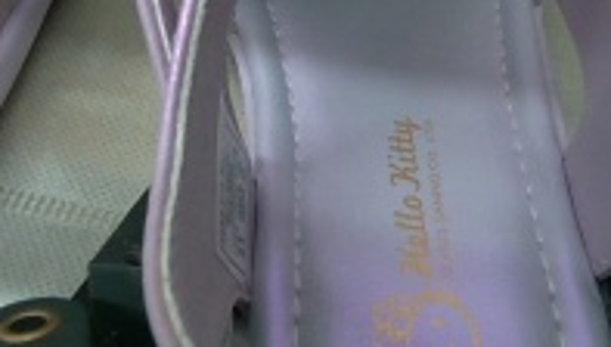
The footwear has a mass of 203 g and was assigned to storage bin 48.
[request] Say whether pixel column 376, row 13 sits closer to the lens than pixel column 277, row 329 does. (yes/no)
[reply] No.
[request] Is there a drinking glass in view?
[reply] No, there is not.
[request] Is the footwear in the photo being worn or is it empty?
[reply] The footwear is empty, with no foot inside it.
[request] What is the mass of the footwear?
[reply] The mass of the footwear is 203 g.
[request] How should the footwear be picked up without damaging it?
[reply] It should be gripped gently by its side or strap, taking care not to scratch or crease the smooth surface.
